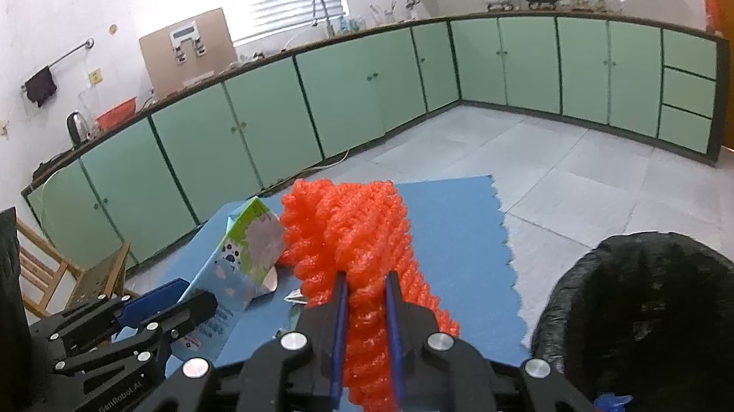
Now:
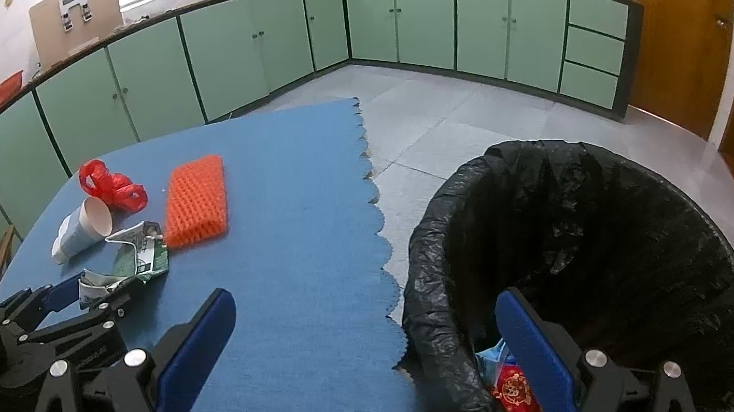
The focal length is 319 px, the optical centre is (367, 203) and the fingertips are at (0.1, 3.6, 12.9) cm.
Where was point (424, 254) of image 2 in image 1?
[551, 336]
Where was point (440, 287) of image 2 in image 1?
[560, 359]
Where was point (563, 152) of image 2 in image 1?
[656, 244]
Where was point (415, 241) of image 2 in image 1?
[544, 324]
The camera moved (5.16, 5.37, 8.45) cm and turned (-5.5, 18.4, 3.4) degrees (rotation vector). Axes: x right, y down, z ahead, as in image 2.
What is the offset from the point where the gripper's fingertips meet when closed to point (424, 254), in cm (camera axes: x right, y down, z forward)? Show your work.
Match in image 1: (551, 336)
Lens distortion: too large to triangulate
Depth: about 20.0 cm
Right of the camera: about 3.7 cm
Down from the camera: about 3.3 cm
Offset = (right, down, depth) - fingertips = (3.7, 3.3, 20.0) - (0.1, 3.6, 12.9) = (3.6, -0.3, 7.1) cm
Between the fingers? no
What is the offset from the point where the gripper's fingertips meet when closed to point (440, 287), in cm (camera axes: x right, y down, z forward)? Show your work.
Match in image 1: (560, 359)
Lens distortion: too large to triangulate
Depth: about 17.6 cm
Right of the camera: about 4.2 cm
Down from the camera: about 4.8 cm
Offset = (right, down, depth) - fingertips = (4.2, 4.8, 17.6) - (0.1, 3.6, 12.9) = (4.1, 1.2, 4.7) cm
Between the fingers? no
